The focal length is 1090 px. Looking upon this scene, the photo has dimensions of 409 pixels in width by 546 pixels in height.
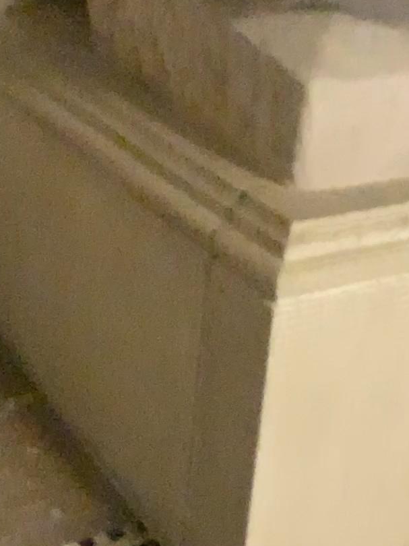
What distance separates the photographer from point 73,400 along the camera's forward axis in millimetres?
1600

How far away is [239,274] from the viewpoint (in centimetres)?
114

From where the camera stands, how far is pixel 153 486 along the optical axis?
141 cm

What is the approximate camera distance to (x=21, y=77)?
1.63 meters

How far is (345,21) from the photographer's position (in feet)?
3.94

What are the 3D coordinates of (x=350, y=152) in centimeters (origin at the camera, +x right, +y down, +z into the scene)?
(16, -13, 120)

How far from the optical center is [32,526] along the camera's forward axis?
1.43 m

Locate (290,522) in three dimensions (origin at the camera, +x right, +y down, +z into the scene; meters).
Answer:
(0.10, 0.29, 1.26)

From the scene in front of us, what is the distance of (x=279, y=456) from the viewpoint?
1200 mm

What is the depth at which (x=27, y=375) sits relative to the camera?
5.75ft

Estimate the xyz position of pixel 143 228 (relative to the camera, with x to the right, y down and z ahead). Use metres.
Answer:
(-0.07, -0.05, 1.32)

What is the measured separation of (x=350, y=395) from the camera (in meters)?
1.22
